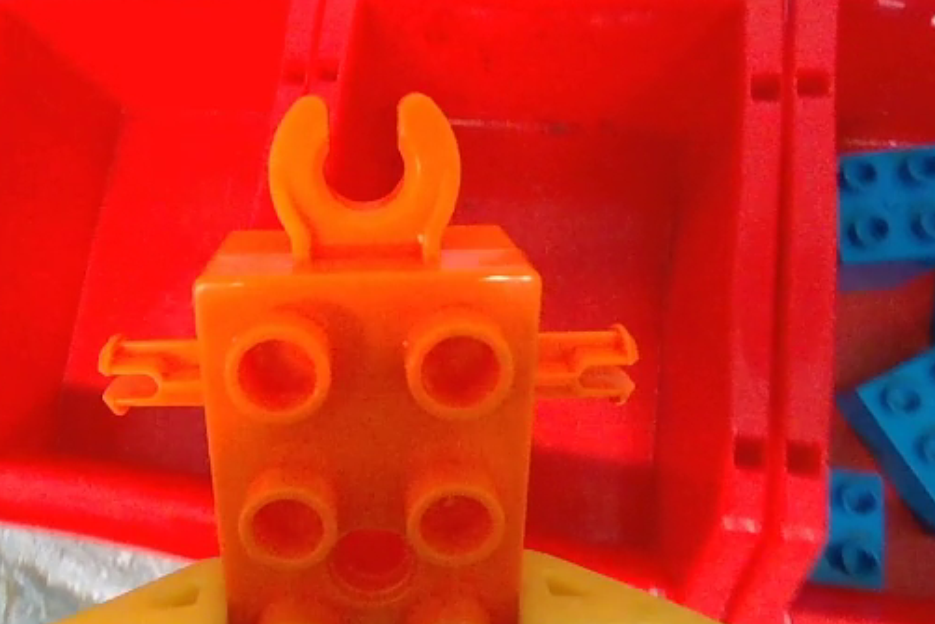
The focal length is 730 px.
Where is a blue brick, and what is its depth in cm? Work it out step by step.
Position in the image: (853, 554)
Opposite edges: (847, 586), (864, 473)
Apparent size = sqrt((864 - 847)**2 + (586 - 473)**2) = 114 px
Real size ~ 3.1 cm
Distance = focal length * real size / apparent size = 730 * 3.1 / 114 = 19.9 cm
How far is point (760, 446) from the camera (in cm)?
15.9
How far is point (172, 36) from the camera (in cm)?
23.9
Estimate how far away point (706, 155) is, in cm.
21.1
